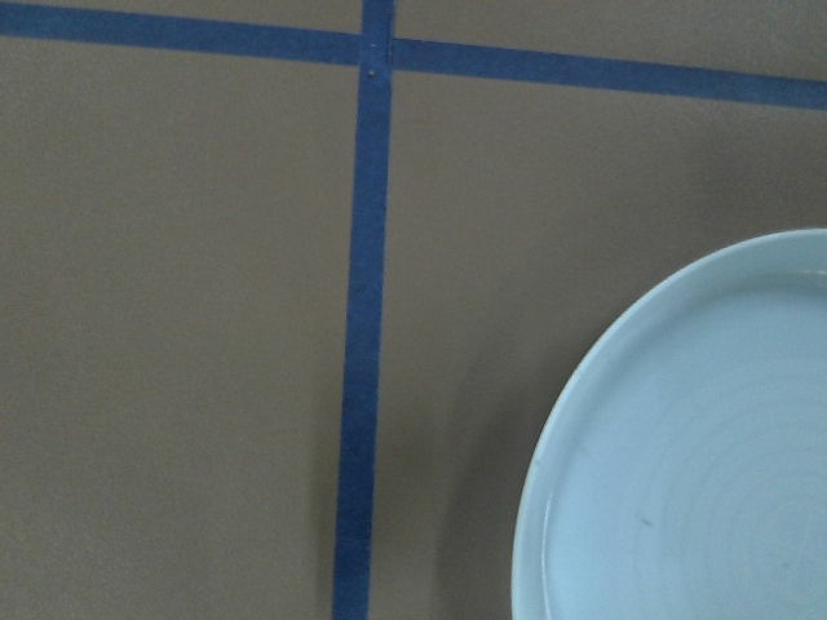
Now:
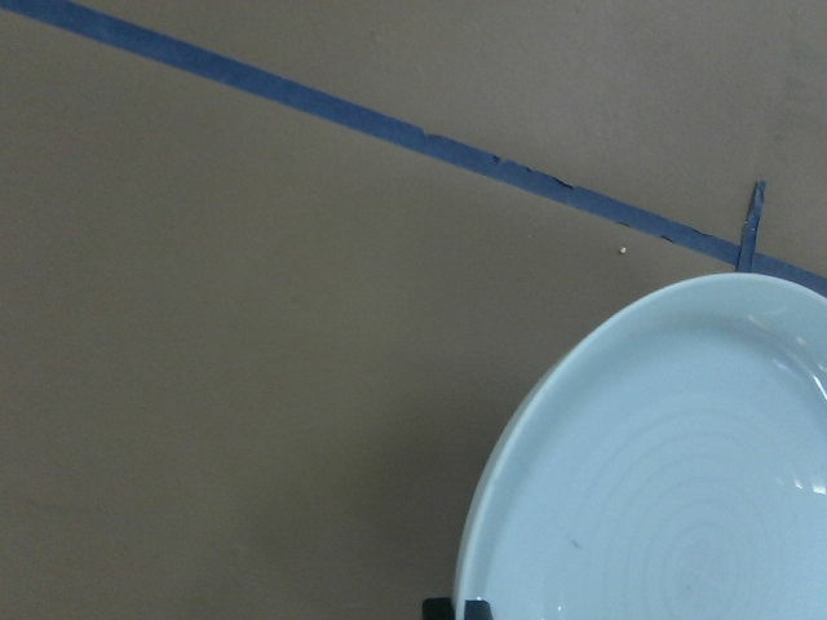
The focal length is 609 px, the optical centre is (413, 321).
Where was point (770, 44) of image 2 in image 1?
out of view
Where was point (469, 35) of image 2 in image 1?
out of view
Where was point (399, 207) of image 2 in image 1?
out of view
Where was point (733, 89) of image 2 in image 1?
out of view
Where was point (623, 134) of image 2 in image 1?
out of view
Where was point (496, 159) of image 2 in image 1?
out of view
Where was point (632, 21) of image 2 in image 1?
out of view
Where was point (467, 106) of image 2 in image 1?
out of view
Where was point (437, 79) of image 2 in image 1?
out of view
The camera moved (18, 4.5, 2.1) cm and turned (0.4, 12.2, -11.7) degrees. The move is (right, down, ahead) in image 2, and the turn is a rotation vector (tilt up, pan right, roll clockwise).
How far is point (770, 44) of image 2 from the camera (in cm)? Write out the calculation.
Match in image 1: out of view, so can't triangulate
Depth by eye ≈ 29.7 cm
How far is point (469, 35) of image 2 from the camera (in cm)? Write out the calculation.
Match in image 1: out of view, so can't triangulate
Depth by eye ≈ 24.4 cm
